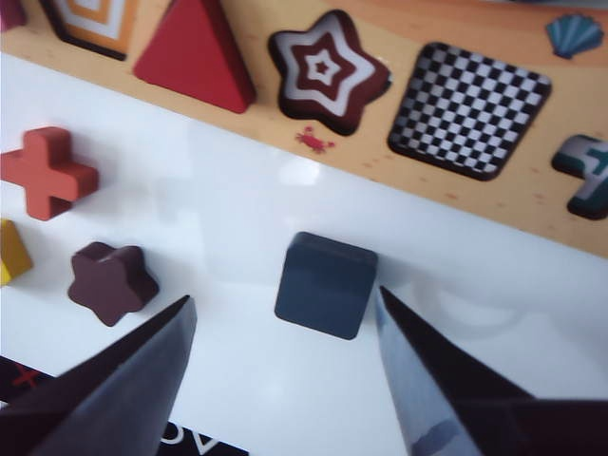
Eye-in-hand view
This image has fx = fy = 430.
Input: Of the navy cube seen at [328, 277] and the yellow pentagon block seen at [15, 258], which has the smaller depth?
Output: The navy cube.
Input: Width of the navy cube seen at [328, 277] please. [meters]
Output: 0.031 m.
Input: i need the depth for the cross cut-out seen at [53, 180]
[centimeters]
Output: 16.0 cm.
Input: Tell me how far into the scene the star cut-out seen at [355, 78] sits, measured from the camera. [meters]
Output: 0.125 m.
